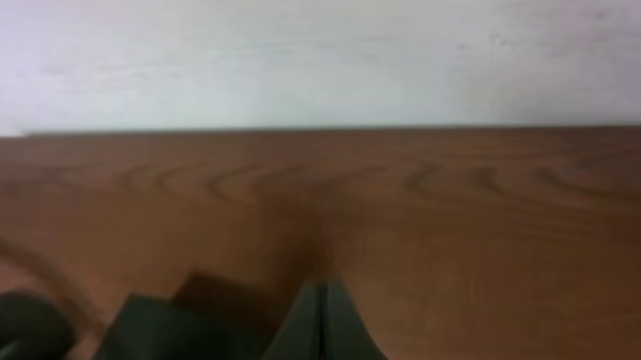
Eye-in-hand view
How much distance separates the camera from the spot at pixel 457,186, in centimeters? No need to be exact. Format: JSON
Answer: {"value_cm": 47}
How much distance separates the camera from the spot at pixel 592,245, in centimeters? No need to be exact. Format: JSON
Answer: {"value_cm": 40}
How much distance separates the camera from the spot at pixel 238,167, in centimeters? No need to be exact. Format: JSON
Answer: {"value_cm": 59}
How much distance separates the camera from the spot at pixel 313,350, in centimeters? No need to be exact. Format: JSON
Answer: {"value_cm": 6}
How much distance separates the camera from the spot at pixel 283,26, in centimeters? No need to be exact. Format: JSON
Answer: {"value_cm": 43}
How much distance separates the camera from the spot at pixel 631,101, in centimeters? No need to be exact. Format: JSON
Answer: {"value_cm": 43}
